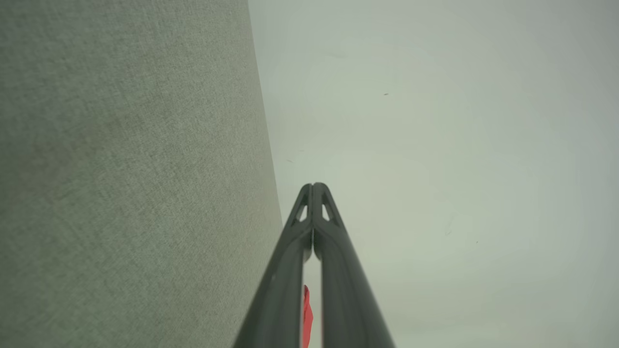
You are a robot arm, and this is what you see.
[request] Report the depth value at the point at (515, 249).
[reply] ~19.0 in
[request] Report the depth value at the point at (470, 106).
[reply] ~15.3 in
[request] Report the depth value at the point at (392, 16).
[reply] ~14.3 in
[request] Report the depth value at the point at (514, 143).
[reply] ~15.9 in
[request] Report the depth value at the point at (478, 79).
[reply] ~14.8 in
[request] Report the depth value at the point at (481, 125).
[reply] ~15.7 in
